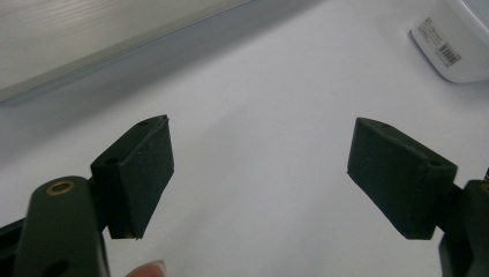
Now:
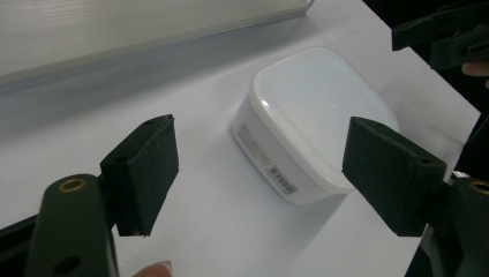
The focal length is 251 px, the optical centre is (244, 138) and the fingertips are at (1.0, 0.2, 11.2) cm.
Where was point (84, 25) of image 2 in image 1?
[91, 22]
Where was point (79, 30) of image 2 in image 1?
[86, 27]
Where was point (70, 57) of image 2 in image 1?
[82, 55]
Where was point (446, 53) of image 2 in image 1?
out of view
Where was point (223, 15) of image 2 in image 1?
out of view
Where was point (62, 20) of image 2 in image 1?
[70, 19]
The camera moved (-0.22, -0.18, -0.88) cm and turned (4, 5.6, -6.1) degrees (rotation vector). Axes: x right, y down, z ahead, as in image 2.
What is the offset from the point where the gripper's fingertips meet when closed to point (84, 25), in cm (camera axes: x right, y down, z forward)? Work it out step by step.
In image 1: (91, 22)
Lens distortion: small
Without the rotation = (91, 22) rotated by (-4, -5.6, 6.1) degrees = (74, 19)
Disparity in x = 74 - 84 = -10 px
Pixels from centre = 74 - 244 = -170 px
Depth = (focal length * move right - pixels from centre * move ahead) / disparity = (251 * (-0.22) - (-170) * (-0.88)) / (-10) = (-55.22 - 149.6) / (-10) = -204.82 / (-10) = 20.5 cm
Right of the camera ≈ -13.2 cm
Down from the camera ≈ -9.3 cm
From the fingertips = (right, down, depth) - fingertips = (-13.2, -9.3, 20.5) - (1.0, 0.2, 11.2) = (-14.2, -9.5, 9.3) cm
Between the fingers? no
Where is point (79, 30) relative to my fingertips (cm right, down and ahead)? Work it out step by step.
In image 1: (86, 27)
Lens distortion: small, but the parallax is too slight for a reliable depth
Depth by eye ≈ 20.9 cm
Right of the camera ≈ -13.9 cm
Down from the camera ≈ -9.1 cm
From the fingertips = (right, down, depth) - fingertips = (-13.9, -9.1, 20.9) - (1.0, 0.2, 11.2) = (-14.9, -9.3, 9.7) cm
Between the fingers? no
